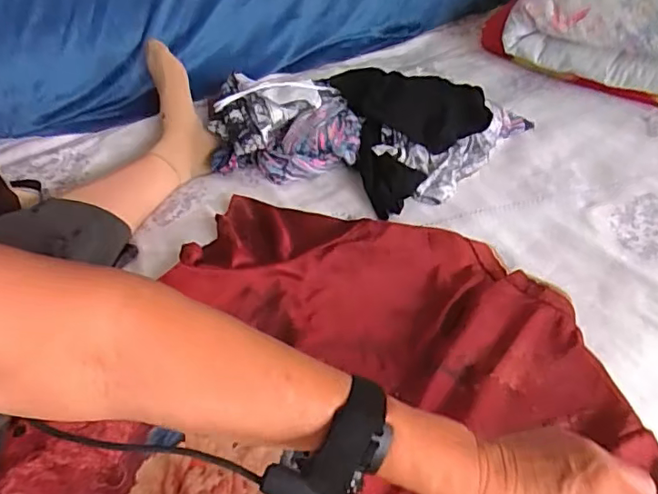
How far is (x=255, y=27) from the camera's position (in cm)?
97.7

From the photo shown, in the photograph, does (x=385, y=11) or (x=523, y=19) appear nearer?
(x=523, y=19)

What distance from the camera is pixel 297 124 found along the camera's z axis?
820 mm

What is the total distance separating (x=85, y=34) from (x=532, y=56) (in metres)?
0.759

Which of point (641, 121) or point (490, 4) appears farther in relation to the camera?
point (490, 4)

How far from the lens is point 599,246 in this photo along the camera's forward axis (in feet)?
2.212

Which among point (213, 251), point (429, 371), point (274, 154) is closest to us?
point (429, 371)

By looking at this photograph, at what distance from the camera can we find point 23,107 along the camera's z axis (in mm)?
888

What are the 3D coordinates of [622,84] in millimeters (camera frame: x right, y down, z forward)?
(474, -262, 904)

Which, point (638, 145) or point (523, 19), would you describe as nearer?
point (638, 145)

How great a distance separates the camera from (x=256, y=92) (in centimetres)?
82.8

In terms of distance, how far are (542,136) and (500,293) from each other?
0.391 m

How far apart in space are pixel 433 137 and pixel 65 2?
2.022ft

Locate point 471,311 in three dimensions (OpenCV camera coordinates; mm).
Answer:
(145, 66, 569)

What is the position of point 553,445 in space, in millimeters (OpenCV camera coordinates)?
(138, 122, 343)

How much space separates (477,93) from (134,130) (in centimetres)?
54.4

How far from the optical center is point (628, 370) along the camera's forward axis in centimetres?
55.1

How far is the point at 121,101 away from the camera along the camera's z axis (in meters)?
0.932

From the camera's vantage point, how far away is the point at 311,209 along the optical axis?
763mm

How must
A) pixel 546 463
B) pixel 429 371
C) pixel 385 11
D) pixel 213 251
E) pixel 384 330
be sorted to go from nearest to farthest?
pixel 546 463
pixel 429 371
pixel 384 330
pixel 213 251
pixel 385 11

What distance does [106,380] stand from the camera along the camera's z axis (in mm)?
296

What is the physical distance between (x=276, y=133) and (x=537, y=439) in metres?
0.601

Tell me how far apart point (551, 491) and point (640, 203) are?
0.531m
